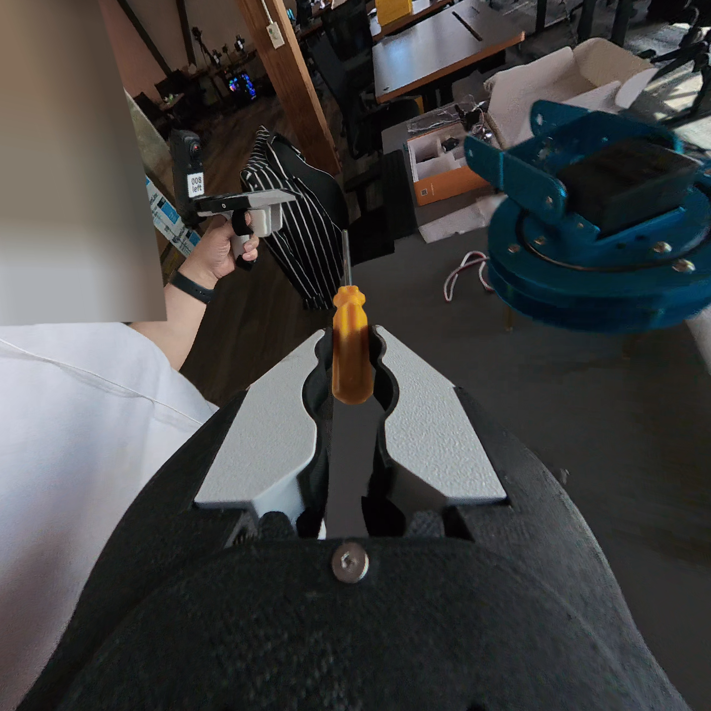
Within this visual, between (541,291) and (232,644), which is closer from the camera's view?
(232,644)

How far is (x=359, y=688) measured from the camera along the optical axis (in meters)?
0.038

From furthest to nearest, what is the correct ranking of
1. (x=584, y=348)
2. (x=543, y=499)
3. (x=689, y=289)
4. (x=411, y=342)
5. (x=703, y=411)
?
1. (x=411, y=342)
2. (x=584, y=348)
3. (x=703, y=411)
4. (x=689, y=289)
5. (x=543, y=499)

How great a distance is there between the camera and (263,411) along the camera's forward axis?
8.6 centimetres

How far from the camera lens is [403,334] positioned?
26.5 centimetres

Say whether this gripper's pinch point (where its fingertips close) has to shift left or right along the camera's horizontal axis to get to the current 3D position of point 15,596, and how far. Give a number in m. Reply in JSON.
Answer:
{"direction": "left", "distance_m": 0.185}

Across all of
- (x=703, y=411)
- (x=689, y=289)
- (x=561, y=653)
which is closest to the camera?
(x=561, y=653)

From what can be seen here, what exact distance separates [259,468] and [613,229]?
0.634 feet

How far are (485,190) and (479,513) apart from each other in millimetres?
1124

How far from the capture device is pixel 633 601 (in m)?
0.135

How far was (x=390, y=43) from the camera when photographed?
2.237m

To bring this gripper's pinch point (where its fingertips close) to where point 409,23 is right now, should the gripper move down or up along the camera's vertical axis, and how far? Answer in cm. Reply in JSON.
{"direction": "up", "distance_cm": 286.8}

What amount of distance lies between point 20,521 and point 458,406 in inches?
10.34

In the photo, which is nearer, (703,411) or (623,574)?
(623,574)

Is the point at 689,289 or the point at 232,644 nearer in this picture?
the point at 232,644

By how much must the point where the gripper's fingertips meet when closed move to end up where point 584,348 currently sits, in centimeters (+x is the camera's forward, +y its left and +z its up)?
(5.1, -15.8, -0.8)

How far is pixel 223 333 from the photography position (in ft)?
7.444

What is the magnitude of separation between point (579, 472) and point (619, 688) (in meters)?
0.161

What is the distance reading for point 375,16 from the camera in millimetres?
3044

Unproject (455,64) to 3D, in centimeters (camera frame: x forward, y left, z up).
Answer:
(153.3, -51.5, 149.5)

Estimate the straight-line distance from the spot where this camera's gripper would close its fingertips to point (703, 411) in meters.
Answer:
0.197

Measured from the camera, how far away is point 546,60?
0.961 meters

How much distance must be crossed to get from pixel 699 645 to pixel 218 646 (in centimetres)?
19.6

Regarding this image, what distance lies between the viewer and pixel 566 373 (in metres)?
0.199

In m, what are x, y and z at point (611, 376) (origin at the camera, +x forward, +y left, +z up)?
(0.189, -0.162, -0.013)

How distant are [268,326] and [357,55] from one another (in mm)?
3005

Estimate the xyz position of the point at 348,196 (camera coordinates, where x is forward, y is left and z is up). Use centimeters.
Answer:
(283.1, 6.9, 150.6)
